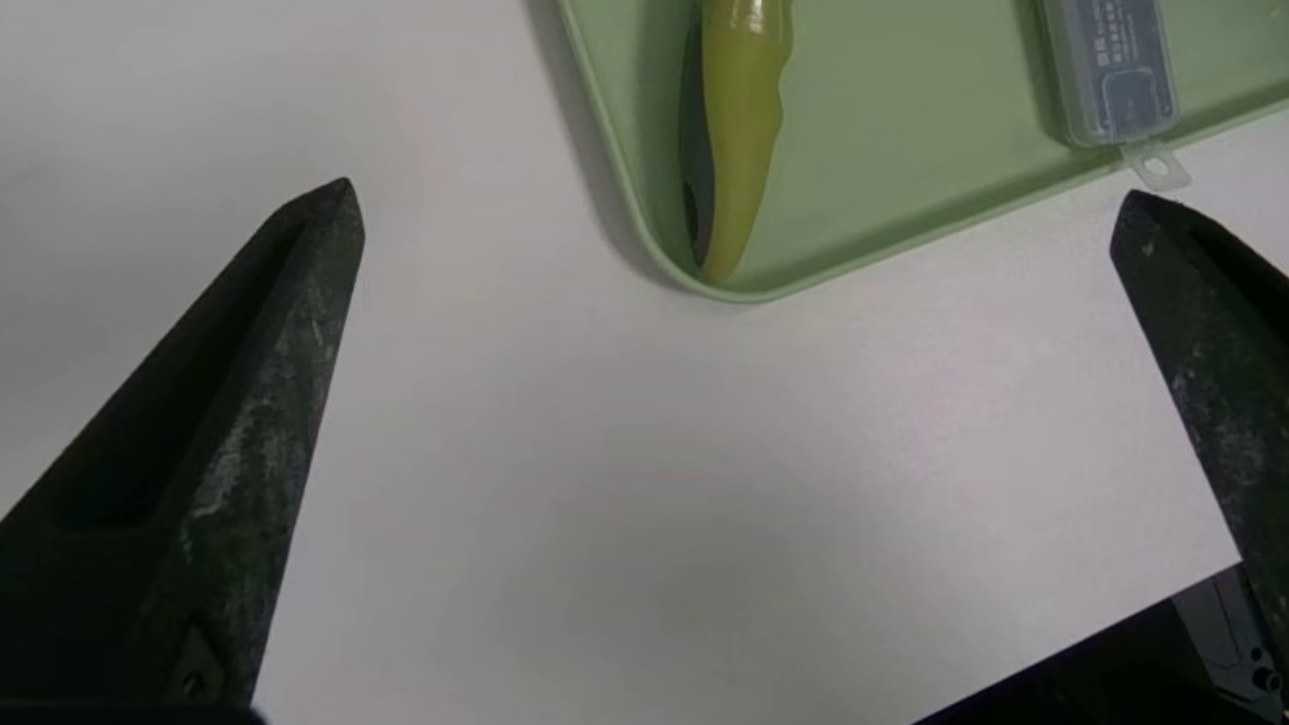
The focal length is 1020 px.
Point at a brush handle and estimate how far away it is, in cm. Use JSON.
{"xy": [730, 101], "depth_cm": 27.0}
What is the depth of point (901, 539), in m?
0.312
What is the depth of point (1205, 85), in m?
0.336
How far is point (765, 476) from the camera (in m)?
0.303
